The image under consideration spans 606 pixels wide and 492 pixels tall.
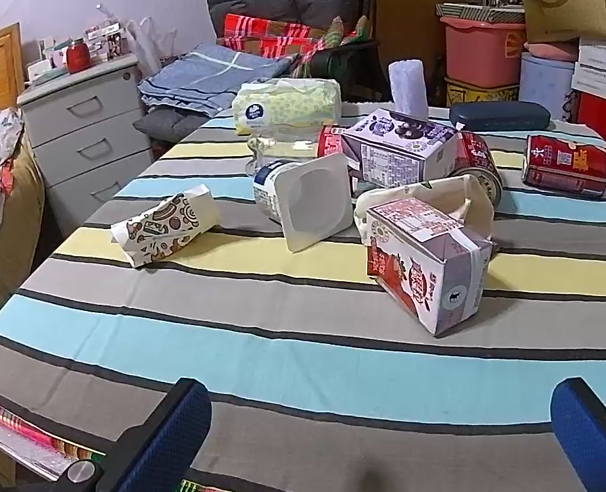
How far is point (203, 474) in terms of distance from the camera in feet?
0.522

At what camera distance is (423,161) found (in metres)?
0.248

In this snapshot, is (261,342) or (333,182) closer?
(261,342)

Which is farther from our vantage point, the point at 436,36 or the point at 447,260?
the point at 436,36

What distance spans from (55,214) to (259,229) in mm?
1120

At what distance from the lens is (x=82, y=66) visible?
41.32 inches

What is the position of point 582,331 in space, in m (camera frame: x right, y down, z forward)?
(0.159, 0.049, 0.196)

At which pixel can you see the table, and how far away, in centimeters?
(322, 370), 20.3 centimeters

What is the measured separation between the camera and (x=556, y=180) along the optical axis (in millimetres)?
322

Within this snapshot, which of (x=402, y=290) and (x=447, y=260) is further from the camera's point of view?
(x=402, y=290)

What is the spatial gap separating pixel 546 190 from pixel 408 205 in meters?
0.201

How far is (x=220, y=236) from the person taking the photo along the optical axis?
32.1 centimetres

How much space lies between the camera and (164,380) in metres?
0.206

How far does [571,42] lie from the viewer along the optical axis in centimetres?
82.2

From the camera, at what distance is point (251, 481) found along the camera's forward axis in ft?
0.509

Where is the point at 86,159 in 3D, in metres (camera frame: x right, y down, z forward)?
(-0.669, -0.261, 1.123)

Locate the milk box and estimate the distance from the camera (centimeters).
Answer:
[430,268], 19.7 centimeters

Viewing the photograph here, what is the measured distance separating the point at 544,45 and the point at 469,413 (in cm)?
110.4

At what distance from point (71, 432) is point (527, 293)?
278 millimetres
